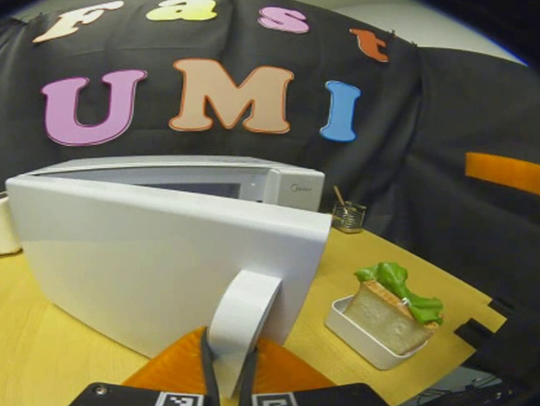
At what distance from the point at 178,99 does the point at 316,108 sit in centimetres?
41.9

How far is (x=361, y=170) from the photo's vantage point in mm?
846

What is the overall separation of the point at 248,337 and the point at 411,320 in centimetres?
20.9

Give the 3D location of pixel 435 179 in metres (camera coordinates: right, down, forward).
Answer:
(0.634, -0.122, 0.859)

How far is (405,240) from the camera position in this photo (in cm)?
90.3

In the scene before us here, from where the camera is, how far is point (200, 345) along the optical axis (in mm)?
107

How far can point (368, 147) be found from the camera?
0.833 metres

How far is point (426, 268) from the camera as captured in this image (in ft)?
1.865

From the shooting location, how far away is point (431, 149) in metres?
0.837

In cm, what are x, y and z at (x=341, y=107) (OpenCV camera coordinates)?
(24.5, -36.2, 80.2)

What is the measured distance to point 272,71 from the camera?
0.693 m

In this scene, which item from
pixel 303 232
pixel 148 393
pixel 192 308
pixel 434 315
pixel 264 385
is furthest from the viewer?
pixel 434 315

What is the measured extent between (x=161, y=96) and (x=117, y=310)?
0.604 m

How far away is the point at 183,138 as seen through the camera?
25.71 inches

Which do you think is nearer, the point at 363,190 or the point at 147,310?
the point at 147,310

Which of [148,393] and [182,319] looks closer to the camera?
[148,393]

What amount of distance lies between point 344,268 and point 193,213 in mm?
464

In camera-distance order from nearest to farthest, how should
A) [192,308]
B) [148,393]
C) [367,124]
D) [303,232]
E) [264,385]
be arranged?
[148,393]
[264,385]
[303,232]
[192,308]
[367,124]

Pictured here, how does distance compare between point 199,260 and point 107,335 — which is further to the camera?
point 107,335

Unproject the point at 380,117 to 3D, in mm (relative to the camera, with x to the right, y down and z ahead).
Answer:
(389, -343, 815)

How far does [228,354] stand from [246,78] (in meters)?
0.743

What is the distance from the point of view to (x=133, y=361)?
8.26 inches

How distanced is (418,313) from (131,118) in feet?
2.371
